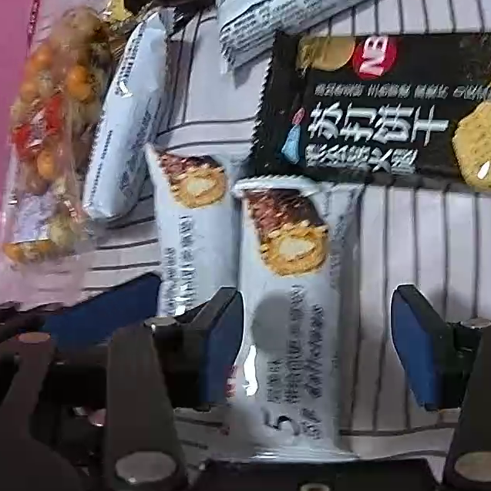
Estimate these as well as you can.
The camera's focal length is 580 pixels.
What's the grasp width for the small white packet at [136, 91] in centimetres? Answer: around 2.5 cm
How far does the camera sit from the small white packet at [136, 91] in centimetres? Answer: around 24.0 cm
